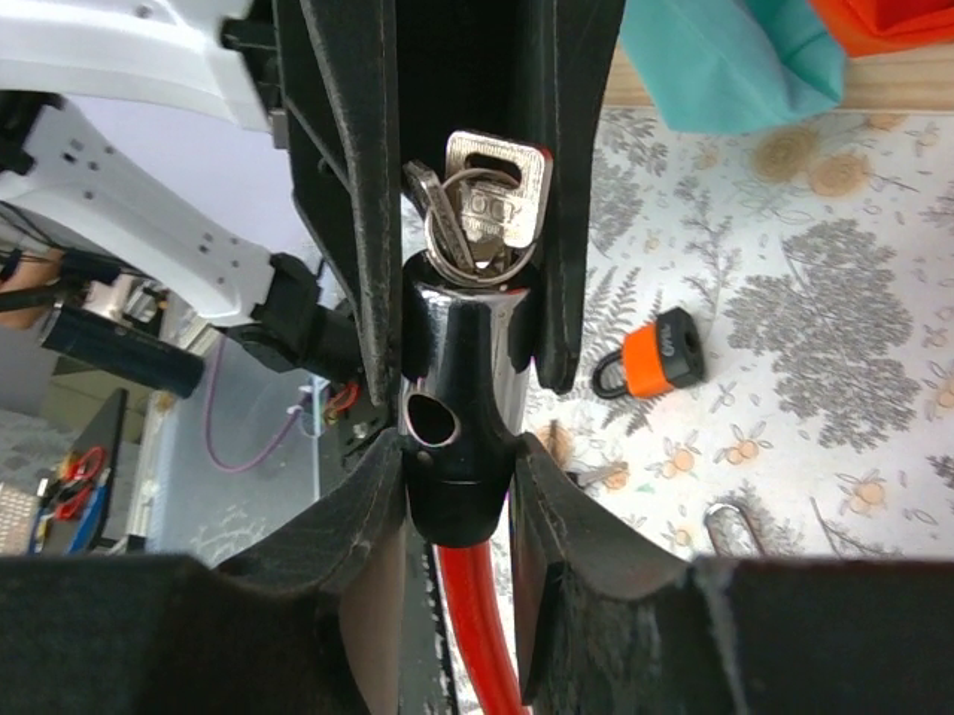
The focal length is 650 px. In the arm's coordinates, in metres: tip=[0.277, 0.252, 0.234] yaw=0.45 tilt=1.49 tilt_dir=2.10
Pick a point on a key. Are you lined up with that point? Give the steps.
Key: pixel (500, 209)
Spot straight below the gripper: (812, 606)
Offset right in the picture ≈ 0.047 m (as if seen from straight overhead; perspective puts the point's pixel left of the landing spot)
Offset up in the picture ≈ 0.012 m
Picture right, in the arm's axes = (cos(yaw), sin(yaw)) = (cos(0.45), sin(0.45)) = (0.900, 0.435)
Picture up, in the arm's axes = (-sin(yaw), cos(yaw)) = (-0.435, 0.900)
Move = offset right × picture right + offset up × picture up = 0.047 × (0.900, 0.435) + 0.012 × (-0.435, 0.900) = (0.037, 0.031) m
Target = tip + move = (0.277, 0.252) + (0.037, 0.031) = (0.314, 0.283) m
Length of the move = √(0.037² + 0.031²) = 0.048 m
Lined up (within 0.02 m)? 0.048 ≥ 0.02, so no
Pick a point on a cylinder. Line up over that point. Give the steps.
Cylinder: pixel (470, 326)
Spot straight below the gripper: (812, 606)
Offset right in the picture ≈ 0.036 m (as if seen from straight overhead; perspective puts the point's pixel left of the landing spot)
Offset up in the picture ≈ -0.004 m
Picture right, in the arm's axes = (cos(yaw), sin(yaw)) = (cos(0.45), sin(0.45)) = (0.900, 0.435)
Picture up, in the arm's axes = (-sin(yaw), cos(yaw)) = (-0.435, 0.900)
Move = offset right × picture right + offset up × picture up = 0.036 × (0.900, 0.435) + (-0.004) × (-0.435, 0.900) = (0.034, 0.012) m
Target = tip + move = (0.277, 0.252) + (0.034, 0.012) = (0.311, 0.264) m
Length of the move = √(0.034² + 0.012²) = 0.036 m
Lined up before the move (within 0.02 m)? 0.036 ≥ 0.02, so no
